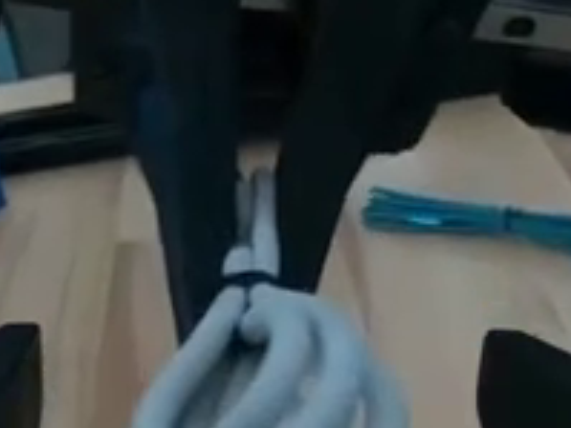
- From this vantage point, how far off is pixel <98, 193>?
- around 64.1 centimetres
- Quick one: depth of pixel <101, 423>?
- around 44.3 centimetres
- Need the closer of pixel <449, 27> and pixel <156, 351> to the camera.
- pixel <449, 27>
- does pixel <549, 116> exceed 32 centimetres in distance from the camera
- nope
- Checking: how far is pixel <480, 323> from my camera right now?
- around 47.2 centimetres
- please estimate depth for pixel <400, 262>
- around 52.4 centimetres
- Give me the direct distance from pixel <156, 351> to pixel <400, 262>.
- around 14.4 centimetres
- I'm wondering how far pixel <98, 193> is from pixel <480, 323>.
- around 29.1 centimetres
